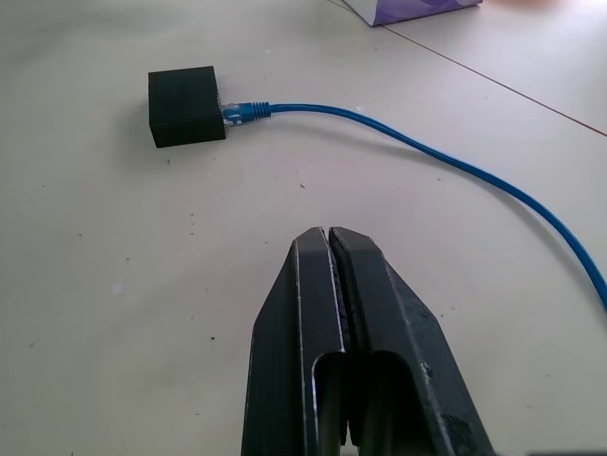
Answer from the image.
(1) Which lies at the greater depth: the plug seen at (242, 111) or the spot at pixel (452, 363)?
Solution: Probably the plug seen at (242, 111).
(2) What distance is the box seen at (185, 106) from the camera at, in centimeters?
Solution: About 23.1 cm.
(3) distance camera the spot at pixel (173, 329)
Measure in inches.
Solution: About 6.3 in from the camera.
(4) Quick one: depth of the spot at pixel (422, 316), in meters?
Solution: Looks like 0.067 m.
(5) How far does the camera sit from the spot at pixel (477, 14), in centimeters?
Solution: About 35.6 cm.
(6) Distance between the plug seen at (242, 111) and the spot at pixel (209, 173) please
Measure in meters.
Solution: Looks like 0.050 m.
